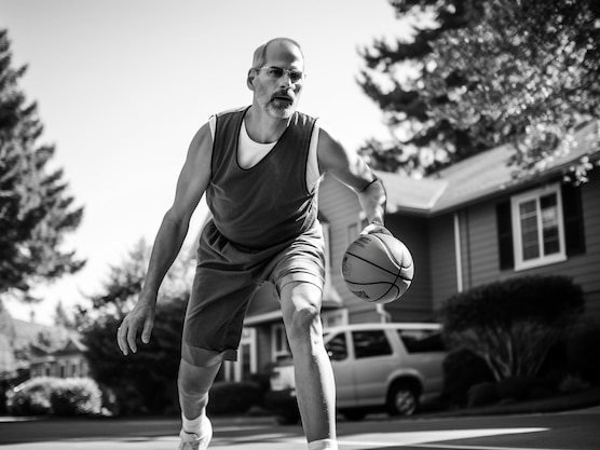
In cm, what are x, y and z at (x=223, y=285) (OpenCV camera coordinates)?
(-39, 31, 405)

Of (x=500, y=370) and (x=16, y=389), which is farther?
(x=16, y=389)

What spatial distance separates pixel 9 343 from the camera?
52.6 meters

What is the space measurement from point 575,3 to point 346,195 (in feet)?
41.9

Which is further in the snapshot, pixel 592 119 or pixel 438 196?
pixel 438 196

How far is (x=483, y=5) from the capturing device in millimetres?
11879

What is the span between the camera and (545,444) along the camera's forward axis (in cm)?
656

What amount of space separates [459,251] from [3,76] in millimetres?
17721

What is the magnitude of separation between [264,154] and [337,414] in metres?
11.7

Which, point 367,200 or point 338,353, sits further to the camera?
point 338,353

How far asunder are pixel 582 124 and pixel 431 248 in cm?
853

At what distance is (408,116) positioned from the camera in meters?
37.2

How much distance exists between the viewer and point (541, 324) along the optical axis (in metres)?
14.5

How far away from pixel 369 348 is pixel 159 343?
1356 cm

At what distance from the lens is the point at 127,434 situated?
41.5ft

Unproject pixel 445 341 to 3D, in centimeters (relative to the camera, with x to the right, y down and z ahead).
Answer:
(283, 228, 1543)

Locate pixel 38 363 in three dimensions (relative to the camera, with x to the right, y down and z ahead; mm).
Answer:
(-20174, 10649, 60707)

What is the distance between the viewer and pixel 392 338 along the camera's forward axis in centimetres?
1486

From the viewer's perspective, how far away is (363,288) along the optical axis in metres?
4.01

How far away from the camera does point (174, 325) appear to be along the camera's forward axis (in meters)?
26.7

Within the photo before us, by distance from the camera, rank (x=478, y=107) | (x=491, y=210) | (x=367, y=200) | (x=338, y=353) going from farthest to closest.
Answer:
(x=491, y=210) → (x=338, y=353) → (x=478, y=107) → (x=367, y=200)

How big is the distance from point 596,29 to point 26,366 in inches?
1938

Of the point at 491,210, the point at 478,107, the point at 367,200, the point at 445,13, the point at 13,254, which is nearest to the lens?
the point at 367,200
